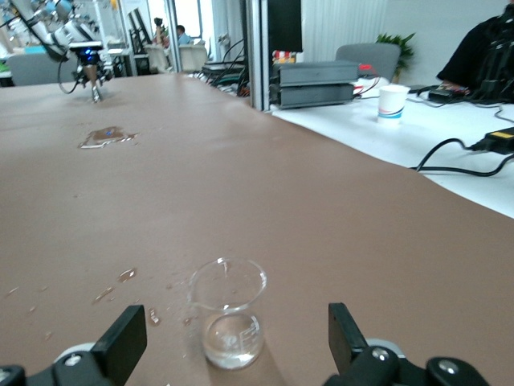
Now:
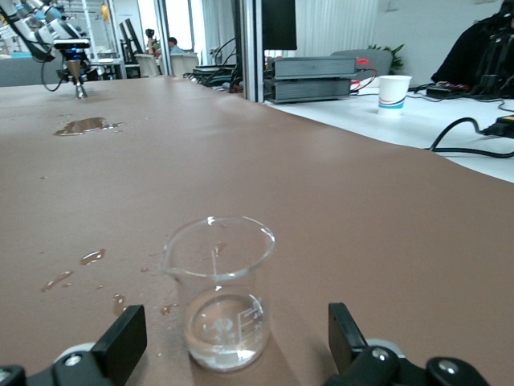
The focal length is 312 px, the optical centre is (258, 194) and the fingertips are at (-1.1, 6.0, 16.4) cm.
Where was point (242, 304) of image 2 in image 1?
[244, 321]
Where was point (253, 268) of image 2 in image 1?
[251, 302]
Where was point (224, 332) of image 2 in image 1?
[230, 344]
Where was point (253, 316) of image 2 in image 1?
[251, 333]
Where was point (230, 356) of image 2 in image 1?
[235, 360]
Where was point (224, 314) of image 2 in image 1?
[230, 331]
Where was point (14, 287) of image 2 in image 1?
[71, 300]
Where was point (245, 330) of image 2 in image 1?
[245, 342]
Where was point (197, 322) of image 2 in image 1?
[211, 333]
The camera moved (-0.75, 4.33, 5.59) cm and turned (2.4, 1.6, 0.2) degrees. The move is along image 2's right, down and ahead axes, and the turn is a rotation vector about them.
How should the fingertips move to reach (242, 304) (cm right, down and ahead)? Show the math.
In image 1: (244, 321)
Lens distortion: small
With the camera's turn undone = (244, 321) rotated by (-2.4, -1.6, -0.2) degrees = (235, 337)
Parallax in y = 337 - 304 = 33 px
Pixels from centre = 337 - 194 = 143 px
Depth = (focal length * move down - pixels from centre * move ahead) / parallax = (312 * 4.33 - 143 * 5.59) / 33 = (1350.96 - 799.37) / 33 = 551.59 / 33 = 16.7 cm
Right of the camera = (x - centre x) * depth / focal length = (242 - 258) * 16.7 / 312 = -0.9 cm
Down from the camera = (y - centre y) * depth / focal length = (304 - 194) * 16.7 / 312 = 5.9 cm
From the fingertips = (right, down, depth) - fingertips = (-0.9, 5.9, 16.7) - (-1.1, 6.0, 16.4) = (0.2, -0.1, 0.3) cm
Is that point where the fingertips would close? yes
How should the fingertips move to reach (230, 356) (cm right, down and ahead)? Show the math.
In image 1: (235, 360)
Lens distortion: small
With the camera's turn undone = (235, 360) rotated by (-2.4, -1.6, -0.2) degrees = (226, 378)
Parallax in y = 378 - 356 = 22 px
Pixels from centre = 378 - 194 = 184 px
Depth = (focal length * move down - pixels from centre * move ahead) / parallax = (312 * 4.33 - 184 * 5.59) / 22 = (1350.96 - 1028.56) / 22 = 322.4 / 22 = 14.7 cm
Right of the camera = (x - centre x) * depth / focal length = (230 - 258) * 14.7 / 312 = -1.3 cm
Down from the camera = (y - centre y) * depth / focal length = (356 - 194) * 14.7 / 312 = 7.6 cm
From the fingertips = (right, down, depth) - fingertips = (-1.3, 7.6, 14.7) - (-1.1, 6.0, 16.4) = (-0.2, 1.6, -1.7) cm
Is that point where the fingertips would close? maybe
